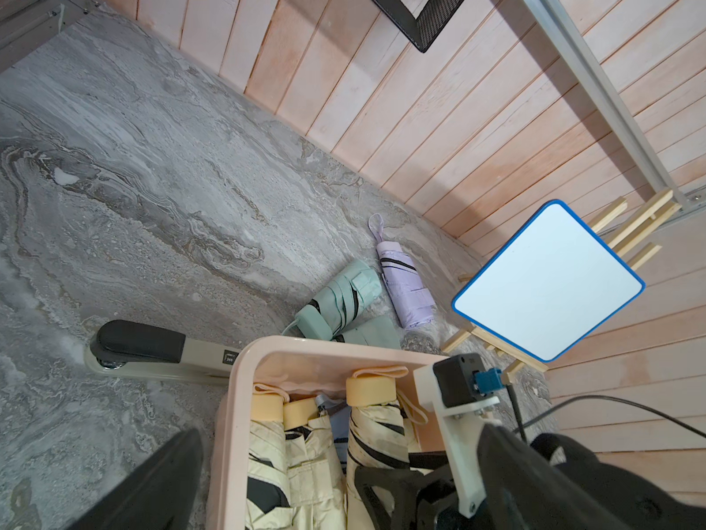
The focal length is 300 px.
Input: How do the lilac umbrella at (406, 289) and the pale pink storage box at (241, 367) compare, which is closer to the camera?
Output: That would be the pale pink storage box.
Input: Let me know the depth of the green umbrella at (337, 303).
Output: 414 mm.
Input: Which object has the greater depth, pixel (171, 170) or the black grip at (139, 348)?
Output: I think pixel (171, 170).
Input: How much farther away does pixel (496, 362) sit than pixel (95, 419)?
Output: Something like 413 mm.
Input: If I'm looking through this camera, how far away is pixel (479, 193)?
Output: The depth is 733 mm.
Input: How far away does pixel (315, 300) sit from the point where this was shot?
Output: 401 mm, roughly.
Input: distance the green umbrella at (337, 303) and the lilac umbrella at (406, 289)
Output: It comes to 154 mm.
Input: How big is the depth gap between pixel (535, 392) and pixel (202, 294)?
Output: I'd say 360 mm.
